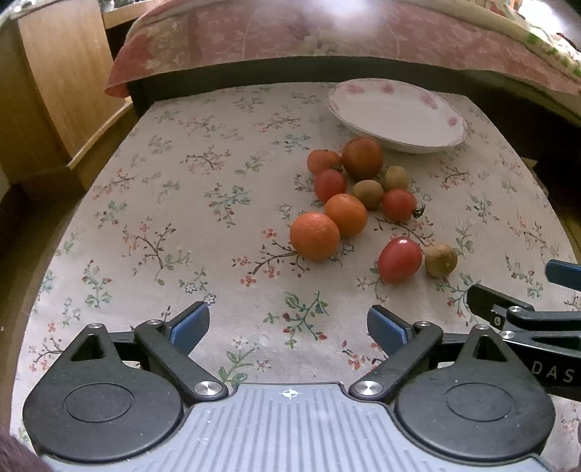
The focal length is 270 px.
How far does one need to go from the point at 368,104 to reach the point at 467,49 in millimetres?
247

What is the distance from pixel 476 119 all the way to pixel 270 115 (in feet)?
1.09

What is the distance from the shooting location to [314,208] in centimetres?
23.8

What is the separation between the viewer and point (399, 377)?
63mm

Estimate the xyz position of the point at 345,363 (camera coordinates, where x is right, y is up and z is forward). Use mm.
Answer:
(36, -76, 161)

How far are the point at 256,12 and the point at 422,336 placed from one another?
0.47 m

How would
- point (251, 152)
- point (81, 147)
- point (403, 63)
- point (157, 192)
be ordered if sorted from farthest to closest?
point (81, 147) > point (403, 63) > point (251, 152) > point (157, 192)

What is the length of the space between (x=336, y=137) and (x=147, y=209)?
0.23 metres

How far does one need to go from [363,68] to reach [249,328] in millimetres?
420

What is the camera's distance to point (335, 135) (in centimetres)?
30.4

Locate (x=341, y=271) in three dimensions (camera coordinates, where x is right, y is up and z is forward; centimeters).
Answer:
(3.9, -2.0, 20.1)

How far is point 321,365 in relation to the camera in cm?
16.1

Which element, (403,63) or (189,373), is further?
(403,63)

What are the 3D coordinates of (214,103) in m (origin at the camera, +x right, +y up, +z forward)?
(-0.118, 0.220, 0.371)

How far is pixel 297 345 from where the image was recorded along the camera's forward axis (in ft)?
0.56

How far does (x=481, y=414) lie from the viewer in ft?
0.13

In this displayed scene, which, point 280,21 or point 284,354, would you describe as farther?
point 280,21

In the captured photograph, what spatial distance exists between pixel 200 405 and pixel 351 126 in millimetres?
276

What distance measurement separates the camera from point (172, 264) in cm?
20.7

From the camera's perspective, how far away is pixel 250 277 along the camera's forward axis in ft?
0.66

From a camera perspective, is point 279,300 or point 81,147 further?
point 81,147

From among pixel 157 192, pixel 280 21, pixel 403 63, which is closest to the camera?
pixel 157 192

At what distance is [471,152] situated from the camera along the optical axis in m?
0.28
